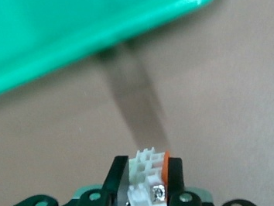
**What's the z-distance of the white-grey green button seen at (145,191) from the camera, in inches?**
5.9

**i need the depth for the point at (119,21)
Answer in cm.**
22.1

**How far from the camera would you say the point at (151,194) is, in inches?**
6.0

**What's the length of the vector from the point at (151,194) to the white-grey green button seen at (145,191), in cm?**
0.5

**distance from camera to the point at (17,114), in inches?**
11.2

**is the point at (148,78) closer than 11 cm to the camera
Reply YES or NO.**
NO.

